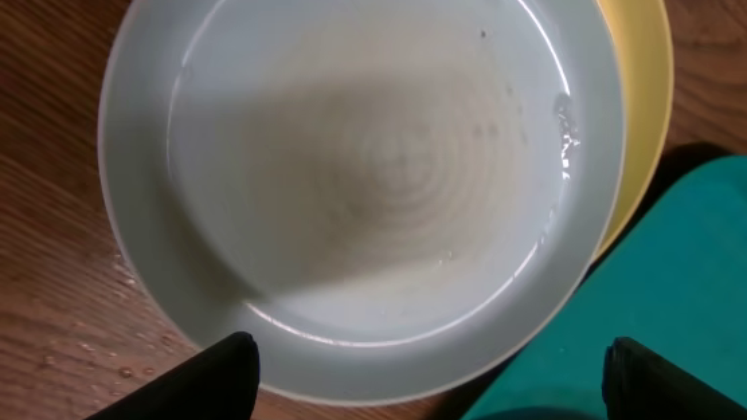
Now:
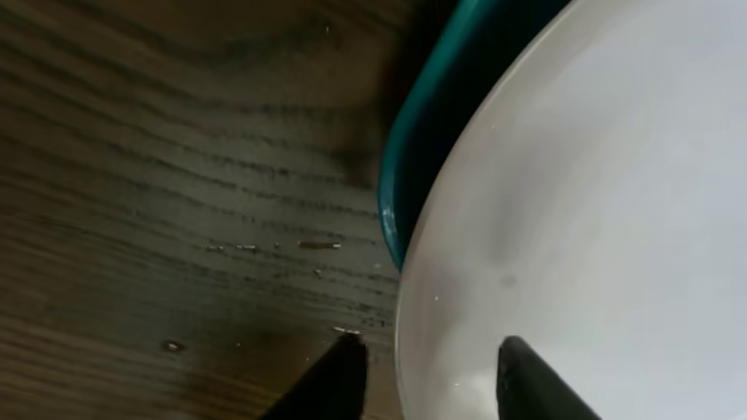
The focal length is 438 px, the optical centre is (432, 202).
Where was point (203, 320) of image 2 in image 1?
out of view
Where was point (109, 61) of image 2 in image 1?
out of view
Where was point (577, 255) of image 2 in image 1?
out of view
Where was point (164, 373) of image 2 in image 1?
out of view
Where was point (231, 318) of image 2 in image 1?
out of view
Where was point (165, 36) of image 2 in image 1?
out of view
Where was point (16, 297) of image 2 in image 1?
out of view
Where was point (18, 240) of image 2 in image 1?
out of view
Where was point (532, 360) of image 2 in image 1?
on the gripper
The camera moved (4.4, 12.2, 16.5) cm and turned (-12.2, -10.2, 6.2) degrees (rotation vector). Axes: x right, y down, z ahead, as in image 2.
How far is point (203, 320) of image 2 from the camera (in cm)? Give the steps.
Same point in image 1: out of view, so can't triangulate
Depth ≈ 13.2 cm
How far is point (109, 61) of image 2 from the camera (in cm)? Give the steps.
Same point in image 1: out of view, so can't triangulate
Depth ≈ 9.4 cm
